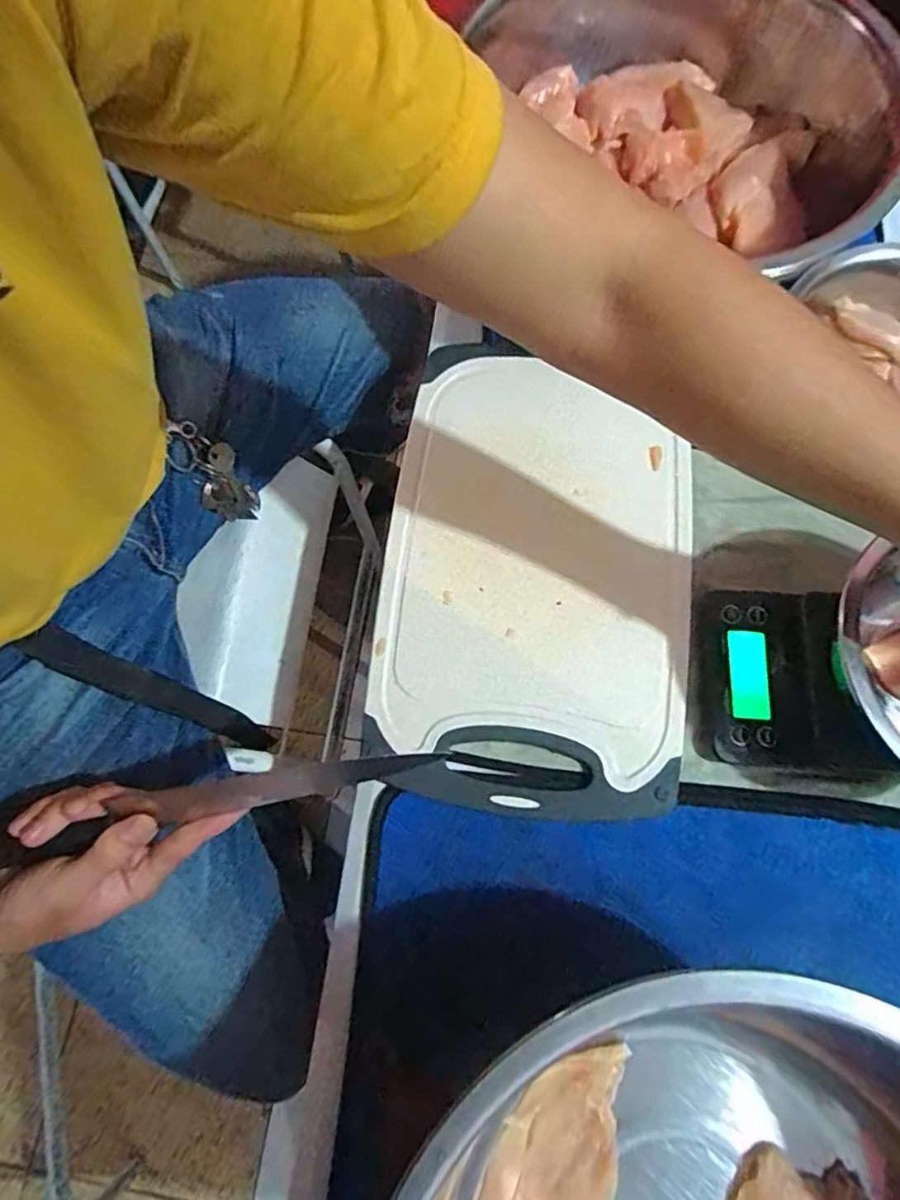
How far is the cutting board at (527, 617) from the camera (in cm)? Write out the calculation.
Edge pixels: (527, 357), (527, 816)
True size ≈ 35.8 cm
Apparent size = 816 - 357 = 459 px
Focal length ≈ 600 px
Depth = focal length * true size / apparent size = 600 * 35.8 / 459 = 46.8 cm
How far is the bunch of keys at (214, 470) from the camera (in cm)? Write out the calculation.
Edge pixels: (187, 422), (241, 520)
True size ≈ 9.5 cm
Apparent size = sqrt((241 - 187)^2 + (520 - 422)^2) = 112 px
Depth = focal length * true size / apparent size = 600 * 9.5 / 112 = 50.9 cm
